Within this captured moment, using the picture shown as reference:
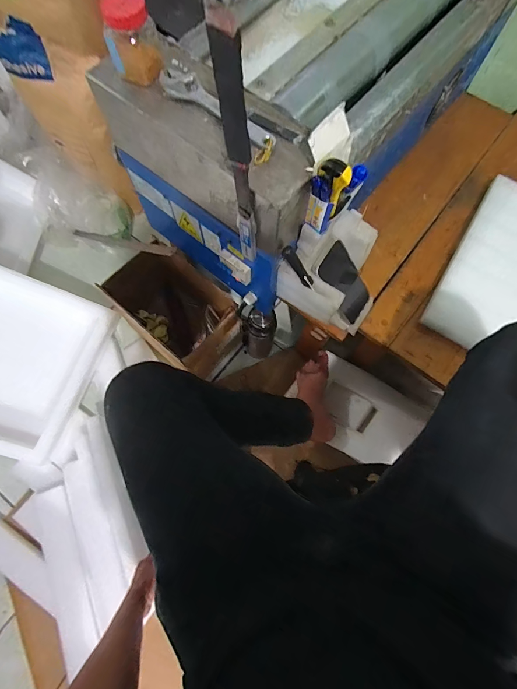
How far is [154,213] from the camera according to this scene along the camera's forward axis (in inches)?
28.26

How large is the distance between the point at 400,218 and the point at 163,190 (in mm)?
526

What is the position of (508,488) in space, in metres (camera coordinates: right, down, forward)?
(0.280, 0.161, 0.366)

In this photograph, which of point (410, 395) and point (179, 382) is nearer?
point (179, 382)

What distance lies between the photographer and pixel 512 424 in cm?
37.4

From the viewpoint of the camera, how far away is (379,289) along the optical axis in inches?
28.57

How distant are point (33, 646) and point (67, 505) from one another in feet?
1.112

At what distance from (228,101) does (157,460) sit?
1.595ft

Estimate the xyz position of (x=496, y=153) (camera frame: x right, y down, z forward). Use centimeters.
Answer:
(59.9, -47.7, 85.9)

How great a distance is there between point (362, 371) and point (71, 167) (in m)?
1.053

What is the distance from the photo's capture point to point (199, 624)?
0.428 metres

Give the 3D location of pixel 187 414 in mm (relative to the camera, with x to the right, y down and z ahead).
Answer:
(-119, 120, 567)

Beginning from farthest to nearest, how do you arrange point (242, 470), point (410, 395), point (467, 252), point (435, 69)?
point (410, 395) → point (467, 252) → point (435, 69) → point (242, 470)

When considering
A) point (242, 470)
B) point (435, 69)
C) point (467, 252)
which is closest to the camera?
point (242, 470)

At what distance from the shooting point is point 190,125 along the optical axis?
1.532 ft

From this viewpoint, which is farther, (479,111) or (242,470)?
(479,111)

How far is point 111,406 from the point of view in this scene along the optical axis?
0.535 metres

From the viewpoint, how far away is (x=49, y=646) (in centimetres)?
78.9

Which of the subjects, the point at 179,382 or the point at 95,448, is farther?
the point at 95,448

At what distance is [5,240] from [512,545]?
1.387 meters

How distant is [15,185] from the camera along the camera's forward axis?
106.7cm

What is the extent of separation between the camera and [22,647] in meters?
0.790

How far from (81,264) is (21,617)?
98.5cm
